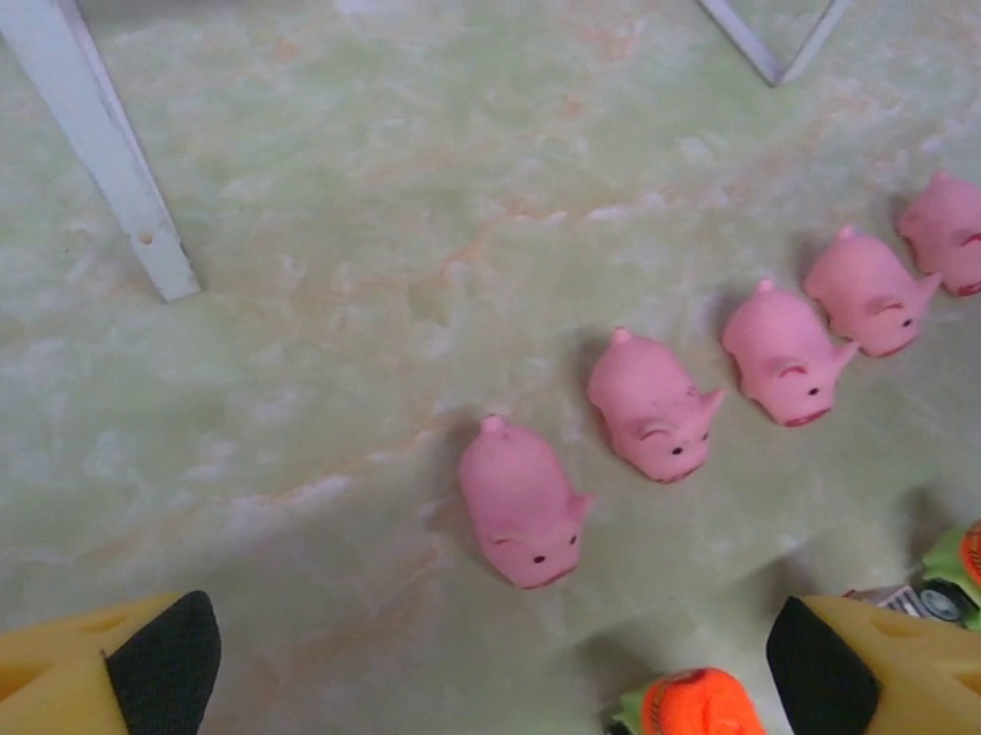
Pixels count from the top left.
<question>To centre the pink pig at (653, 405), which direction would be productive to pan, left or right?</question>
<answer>right</answer>
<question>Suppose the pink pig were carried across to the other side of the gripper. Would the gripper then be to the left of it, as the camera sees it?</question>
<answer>no</answer>
